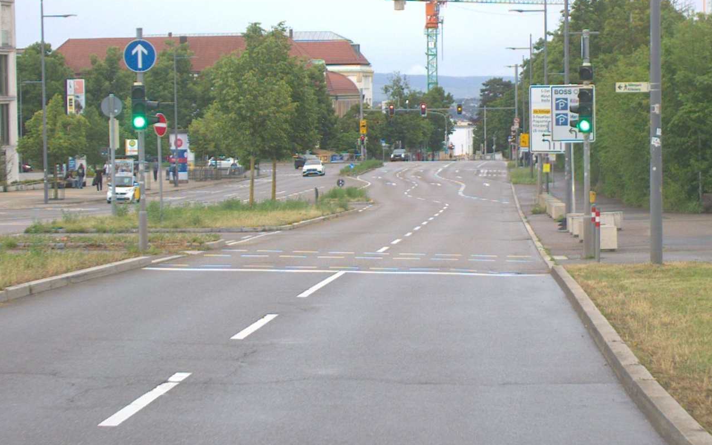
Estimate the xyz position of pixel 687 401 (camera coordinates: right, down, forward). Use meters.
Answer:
(2.05, 1.10, 11.91)

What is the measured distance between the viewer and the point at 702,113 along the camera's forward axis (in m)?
68.5

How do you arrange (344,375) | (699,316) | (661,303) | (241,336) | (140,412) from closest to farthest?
(140,412) < (344,375) < (241,336) < (699,316) < (661,303)

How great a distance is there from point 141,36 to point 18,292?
45.5 feet

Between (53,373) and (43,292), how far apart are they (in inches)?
345

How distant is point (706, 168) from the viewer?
68640mm

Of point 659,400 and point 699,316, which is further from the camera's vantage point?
point 699,316

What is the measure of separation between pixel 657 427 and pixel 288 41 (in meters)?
57.1

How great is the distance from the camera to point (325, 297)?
22.5 m

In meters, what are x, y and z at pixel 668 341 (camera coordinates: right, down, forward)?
(2.58, 0.98, 15.82)

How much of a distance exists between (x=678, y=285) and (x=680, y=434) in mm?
12551

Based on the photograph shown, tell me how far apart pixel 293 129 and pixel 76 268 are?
42.8m

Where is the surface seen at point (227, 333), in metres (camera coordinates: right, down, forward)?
(-1.16, 1.00, 17.41)

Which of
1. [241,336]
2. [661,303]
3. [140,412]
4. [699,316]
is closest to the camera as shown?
[140,412]

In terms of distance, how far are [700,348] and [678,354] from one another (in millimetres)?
430

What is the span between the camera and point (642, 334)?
54.5 feet

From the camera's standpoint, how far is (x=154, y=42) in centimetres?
3521

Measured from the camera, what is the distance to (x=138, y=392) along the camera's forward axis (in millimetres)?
12926

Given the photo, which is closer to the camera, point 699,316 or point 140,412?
point 140,412

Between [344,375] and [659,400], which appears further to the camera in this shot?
[344,375]

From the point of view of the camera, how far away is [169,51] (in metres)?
35.3

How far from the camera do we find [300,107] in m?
66.8

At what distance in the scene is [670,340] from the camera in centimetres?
1584
